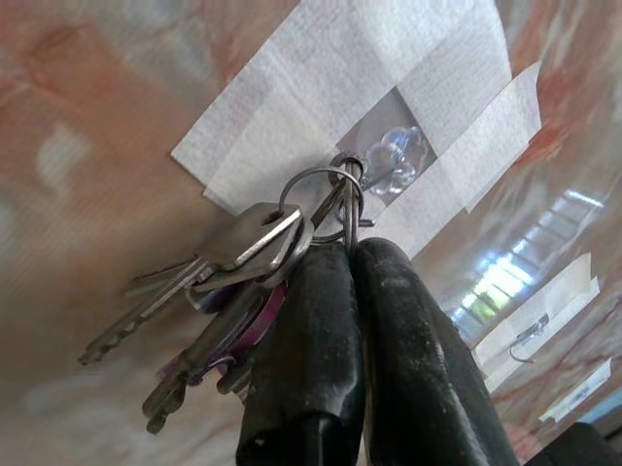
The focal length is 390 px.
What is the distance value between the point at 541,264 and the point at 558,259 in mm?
13

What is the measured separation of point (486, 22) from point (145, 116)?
3.65 inches

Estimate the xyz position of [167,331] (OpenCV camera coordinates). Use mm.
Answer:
(-42, 30, 114)

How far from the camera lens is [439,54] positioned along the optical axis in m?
0.106

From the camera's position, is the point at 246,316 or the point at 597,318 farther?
the point at 597,318

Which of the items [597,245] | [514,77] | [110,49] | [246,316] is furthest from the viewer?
[597,245]

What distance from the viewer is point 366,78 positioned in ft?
0.330

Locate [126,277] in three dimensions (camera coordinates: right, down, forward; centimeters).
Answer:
(-4.8, 1.3, 10.1)

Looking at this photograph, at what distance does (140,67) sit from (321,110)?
1.69 inches

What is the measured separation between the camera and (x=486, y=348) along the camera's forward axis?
23.7cm

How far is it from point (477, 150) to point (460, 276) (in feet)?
0.216

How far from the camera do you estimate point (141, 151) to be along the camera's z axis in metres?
0.087

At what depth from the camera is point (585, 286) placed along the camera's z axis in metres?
0.251

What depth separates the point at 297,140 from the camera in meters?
0.102

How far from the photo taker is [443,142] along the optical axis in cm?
12.5

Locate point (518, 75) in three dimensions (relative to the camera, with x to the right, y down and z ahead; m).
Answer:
(0.065, -0.049, 0.123)

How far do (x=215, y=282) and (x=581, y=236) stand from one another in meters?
0.202

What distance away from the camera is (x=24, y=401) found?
0.108 m

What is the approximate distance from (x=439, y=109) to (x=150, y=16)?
0.081 m

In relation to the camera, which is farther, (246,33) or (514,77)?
(514,77)

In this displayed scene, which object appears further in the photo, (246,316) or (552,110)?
(552,110)

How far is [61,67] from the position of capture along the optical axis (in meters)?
0.073

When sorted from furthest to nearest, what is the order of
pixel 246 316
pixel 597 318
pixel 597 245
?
pixel 597 318
pixel 597 245
pixel 246 316
